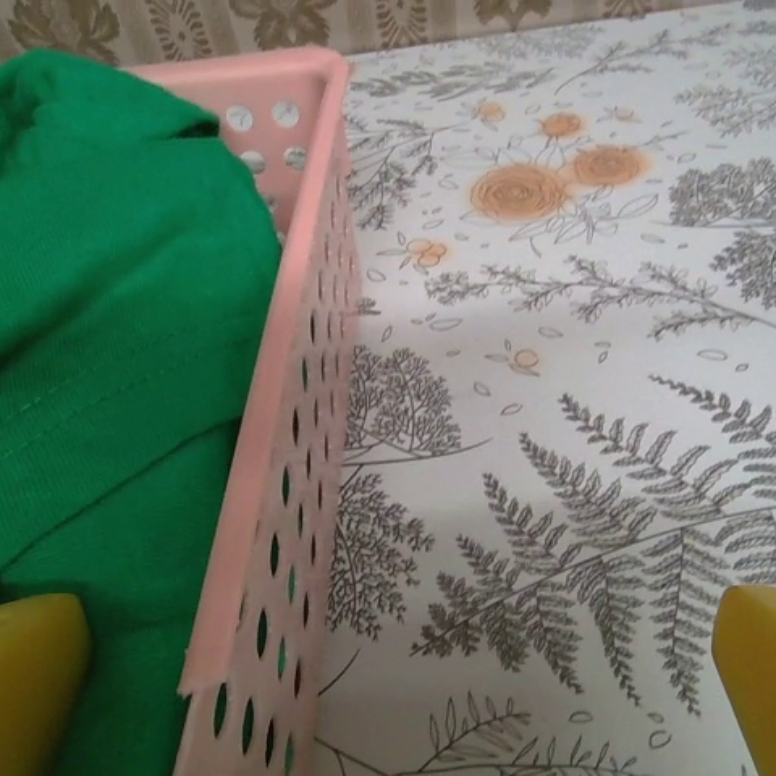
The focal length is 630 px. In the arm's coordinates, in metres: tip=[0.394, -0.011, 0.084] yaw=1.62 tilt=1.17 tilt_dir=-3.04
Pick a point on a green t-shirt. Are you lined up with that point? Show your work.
Green t-shirt: at (46, 324)
Going straight down, the gripper lands at: (435, 730)
Error right in the picture ≈ -0.059 m
Error up in the picture ≈ 0.046 m
Picture right, in the arm's axes = (cos(yaw), sin(yaw)) = (cos(1.62), sin(1.62)) = (-0.049, 0.999)
Picture up, in the arm's axes = (-sin(yaw), cos(yaw)) = (-0.999, -0.049)
Move = error right × picture right + error up × picture up = -0.059 × (-0.049, 0.999) + 0.046 × (-0.999, -0.049) = (-0.043, -0.061) m
Target = tip + move = (0.394, -0.011) + (-0.043, -0.061) = (0.351, -0.072) m
Distance to move = √((-0.043)² + (-0.061)²) = 0.075 m
Lined up (within 0.02 m)? 0.075 ≥ 0.02, so no
